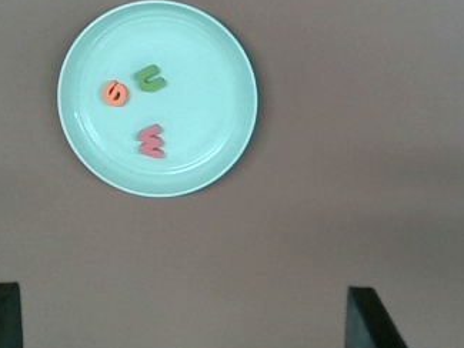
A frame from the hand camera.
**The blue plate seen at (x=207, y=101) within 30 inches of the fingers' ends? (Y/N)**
Y

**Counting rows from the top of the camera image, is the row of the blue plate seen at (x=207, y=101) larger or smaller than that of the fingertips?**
smaller

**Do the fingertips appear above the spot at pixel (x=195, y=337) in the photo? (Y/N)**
Y

